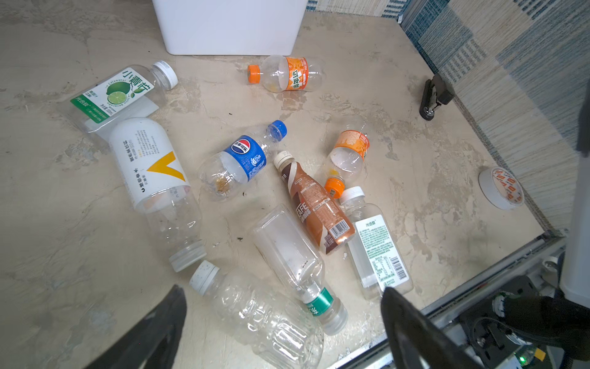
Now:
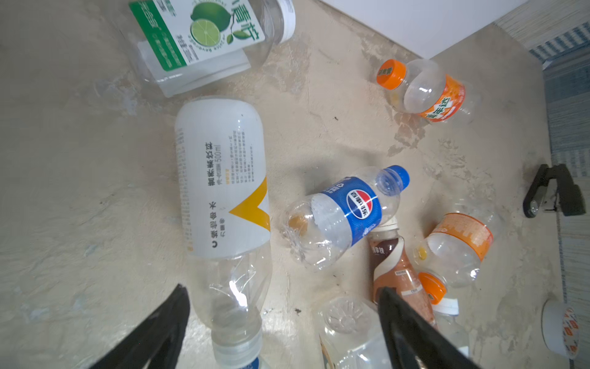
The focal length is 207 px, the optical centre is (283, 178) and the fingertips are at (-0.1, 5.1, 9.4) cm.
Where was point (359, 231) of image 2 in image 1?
[246, 161]
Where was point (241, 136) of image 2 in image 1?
[143, 132]
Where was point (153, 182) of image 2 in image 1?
[112, 191]
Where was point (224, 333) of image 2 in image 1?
[170, 246]
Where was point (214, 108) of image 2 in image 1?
[123, 124]
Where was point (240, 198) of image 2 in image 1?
[152, 162]
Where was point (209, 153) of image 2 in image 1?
[126, 146]
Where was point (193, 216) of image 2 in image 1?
[128, 181]
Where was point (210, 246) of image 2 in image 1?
[140, 192]
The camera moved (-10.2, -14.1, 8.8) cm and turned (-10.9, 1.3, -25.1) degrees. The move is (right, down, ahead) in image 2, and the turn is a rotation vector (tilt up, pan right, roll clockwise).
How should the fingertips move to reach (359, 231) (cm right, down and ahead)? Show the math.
Same point in image 1: (246, 161)
Lens distortion: small
With the camera's turn undone = (246, 161) rotated by (10.9, -1.3, 25.1) degrees = (260, 105)
Shift in y = 105 − 231 = -126 px
Pixels from centre = 105 − 178 = -73 px
Depth = (focal length × move down − pixels from centre × move ahead) ÷ shift = (207 × (-14.1) − (-73) × 8.8) ÷ (-126) = (-2918.7 − (-642.4)) ÷ (-126) = -2276.3 ÷ (-126) = 18.1 cm
Right of the camera ≈ 6.7 cm
Down from the camera ≈ 4.4 cm
Offset = (right, down, depth) − fingertips = (6.7, 4.4, 18.1) − (-0.1, 5.1, 9.4) = (6.8, -0.7, 8.7) cm
Between the fingers? no
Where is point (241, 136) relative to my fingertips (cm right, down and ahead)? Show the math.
Same point in image 1: (143, 132)
Lens distortion: small
With the camera's turn undone = (143, 132) rotated by (10.9, -1.3, 25.1) degrees = (168, 24)
Shift in y = 24 − 136 = -112 px
Pixels from centre = 24 − 178 = -154 px
Depth = (focal length × move down − pixels from centre × move ahead) ÷ shift = (207 × (-14.1) − (-154) × 8.8) ÷ (-112) = (-2918.7 − (-1355.2)) ÷ (-112) = -1563.5 ÷ (-112) = 14.0 cm
Right of the camera = (x − centre x) × depth ÷ focal length = (241 − 283) × 14.0 ÷ 207 = -2.8 cm
Down from the camera = (y − centre y) × depth ÷ focal length = (136 − 178) × 14.0 ÷ 207 = -2.8 cm
Offset = (right, down, depth) − fingertips = (-2.8, -2.8, 14.0) − (-0.1, 5.1, 9.4) = (-2.7, -7.9, 4.6) cm
Between the fingers? no
